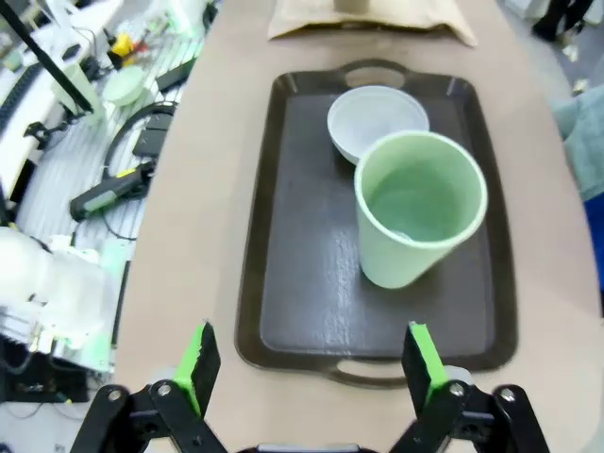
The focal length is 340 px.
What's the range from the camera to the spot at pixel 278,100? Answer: 44.6 cm
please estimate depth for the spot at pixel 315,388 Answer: 32.0 cm
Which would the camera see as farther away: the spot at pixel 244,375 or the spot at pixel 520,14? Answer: the spot at pixel 520,14
